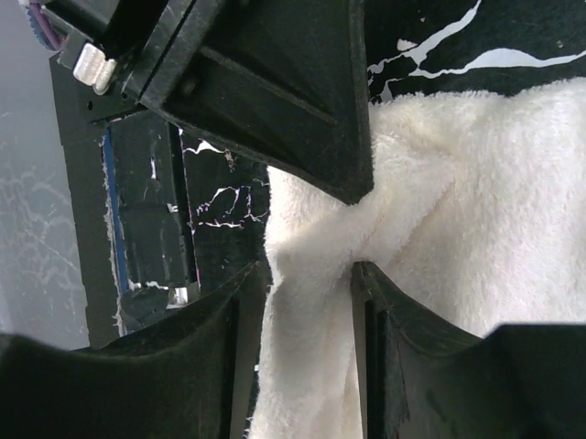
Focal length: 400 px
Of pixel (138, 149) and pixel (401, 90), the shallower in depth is pixel (401, 90).
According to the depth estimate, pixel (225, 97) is 0.121m from the camera.
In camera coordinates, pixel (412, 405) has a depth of 0.060m.
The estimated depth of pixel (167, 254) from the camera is 0.256m.
